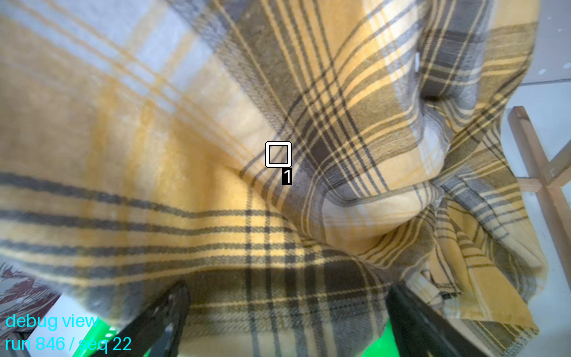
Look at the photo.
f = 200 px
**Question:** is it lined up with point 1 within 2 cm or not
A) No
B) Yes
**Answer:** A)

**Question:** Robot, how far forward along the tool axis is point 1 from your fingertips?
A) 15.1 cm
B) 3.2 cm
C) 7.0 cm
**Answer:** C)

